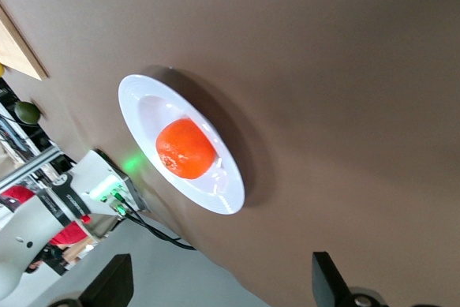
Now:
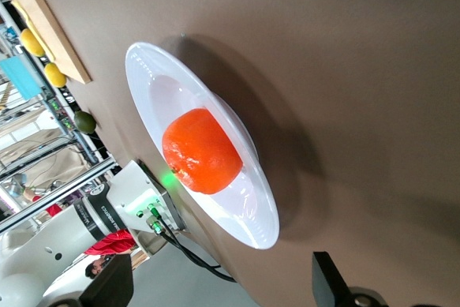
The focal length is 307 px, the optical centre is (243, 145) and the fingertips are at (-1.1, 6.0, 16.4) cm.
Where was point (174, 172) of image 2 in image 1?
[167, 165]
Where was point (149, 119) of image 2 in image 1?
[133, 123]
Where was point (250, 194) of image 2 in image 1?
[220, 177]
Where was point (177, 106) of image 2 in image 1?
[159, 114]
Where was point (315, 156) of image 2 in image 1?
[266, 151]
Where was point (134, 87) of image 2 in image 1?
[124, 101]
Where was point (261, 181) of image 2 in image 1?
[234, 169]
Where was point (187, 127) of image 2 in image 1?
[177, 133]
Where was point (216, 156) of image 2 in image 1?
[199, 153]
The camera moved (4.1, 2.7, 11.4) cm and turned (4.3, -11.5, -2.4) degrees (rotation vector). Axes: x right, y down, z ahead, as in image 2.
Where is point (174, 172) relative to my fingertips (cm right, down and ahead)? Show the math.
Match in image 1: (167, 165)
Lens distortion: small
Corrected for the turn = (167, 165) rotated by (-4.3, 11.5, 2.4) degrees = (229, 186)
Disparity in x = 229 - 174 = 55 px
Pixels from centre = 229 - 243 = -14 px
Depth = (focal length * move right - pixels from centre * move ahead) / disparity = (307 * 4.1 - (-14) * 11.4) / 55 = (1258.7 - (-159.6)) / 55 = 1418.3 / 55 = 25.8 cm
Right of the camera = (x - centre x) * depth / focal length = (174 - 243) * 25.8 / 307 = -5.8 cm
Down from the camera = (y - centre y) * depth / focal length = (172 - 145) * 25.8 / 307 = 2.3 cm
From the fingertips = (right, down, depth) - fingertips = (-5.8, 2.3, 25.8) - (-1.1, 6.0, 16.4) = (-4.7, -3.7, 9.4) cm
Is that point where the fingertips would close? no
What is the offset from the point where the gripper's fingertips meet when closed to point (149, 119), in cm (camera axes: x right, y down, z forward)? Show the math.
Match in image 1: (133, 123)
Lens distortion: small
Corrected for the turn = (133, 123) rotated by (-4.3, 11.5, 2.4) degrees = (199, 144)
Disparity in x = 199 - 149 = 50 px
Pixels from centre = 199 - 243 = -44 px
Depth = (focal length * move right - pixels from centre * move ahead) / disparity = (307 * 4.1 - (-44) * 11.4) / 50 = (1258.7 - (-501.6)) / 50 = 1760.3 / 50 = 35.2 cm
Right of the camera = (x - centre x) * depth / focal length = (149 - 243) * 35.2 / 307 = -10.8 cm
Down from the camera = (y - centre y) * depth / focal length = (119 - 145) * 35.2 / 307 = -3.0 cm
From the fingertips = (right, down, depth) - fingertips = (-10.8, -3.0, 35.2) - (-1.1, 6.0, 16.4) = (-9.7, -9.0, 18.8) cm
Is that point where the fingertips would close? no
